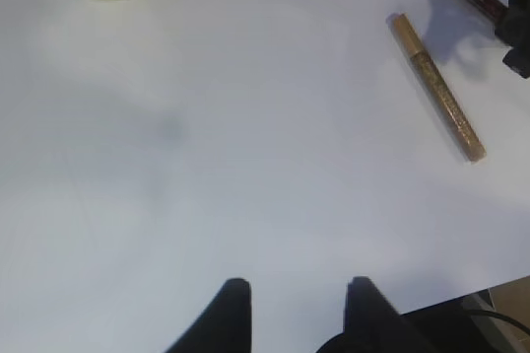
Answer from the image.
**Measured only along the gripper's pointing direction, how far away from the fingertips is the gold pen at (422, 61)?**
Something like 28.5 cm.

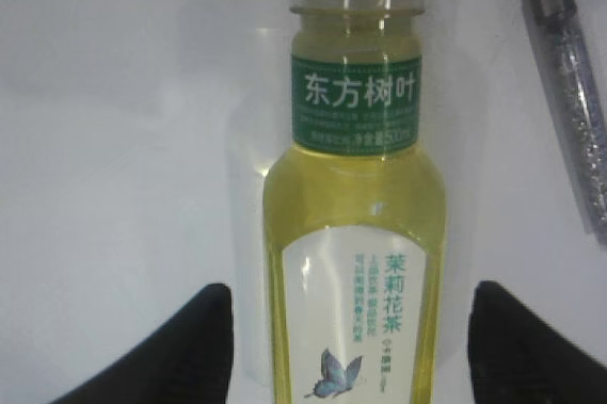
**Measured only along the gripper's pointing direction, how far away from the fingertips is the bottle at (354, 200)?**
Something like 4.2 cm.

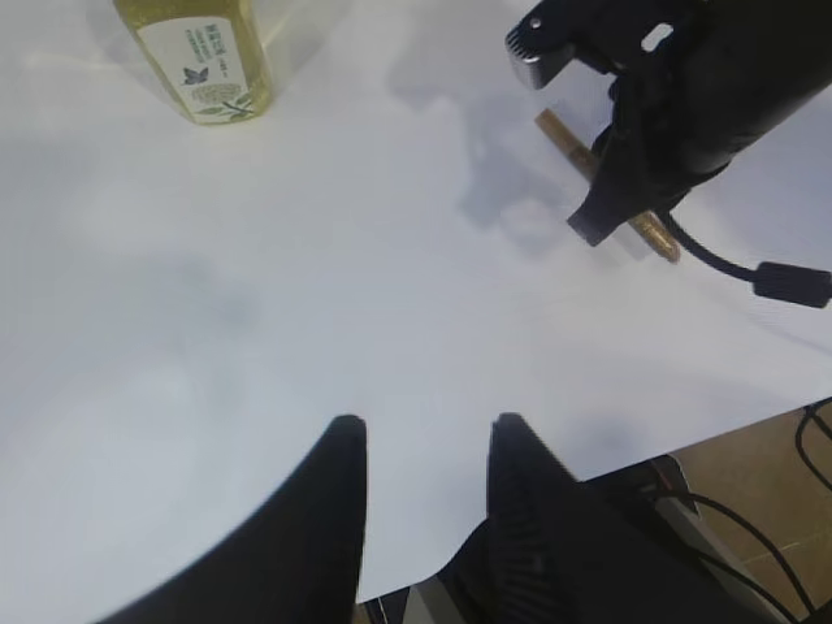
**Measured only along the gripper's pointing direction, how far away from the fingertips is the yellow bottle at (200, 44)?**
Something like 24.8 cm.

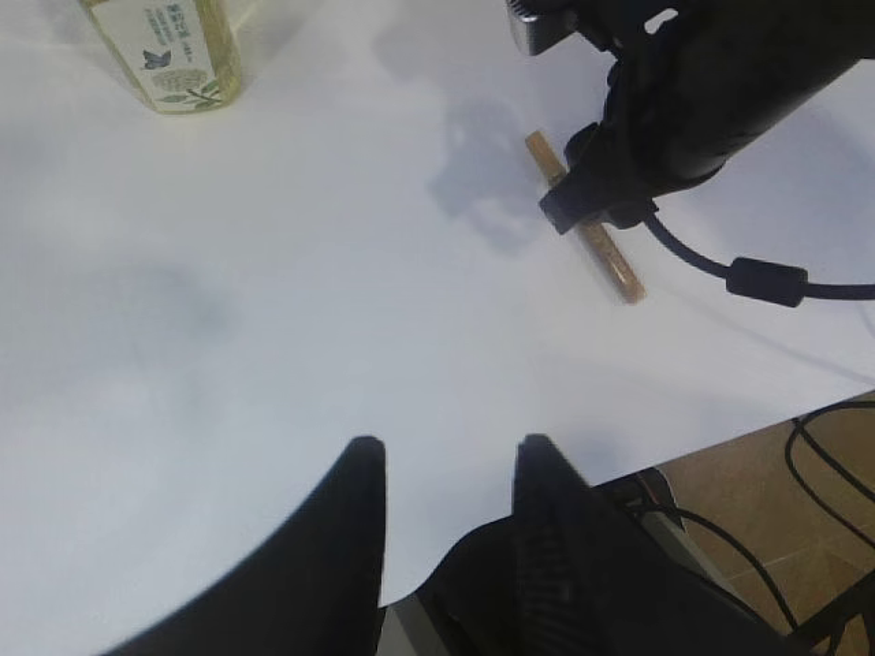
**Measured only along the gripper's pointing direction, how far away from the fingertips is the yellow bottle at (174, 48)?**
Something like 25.9 cm.

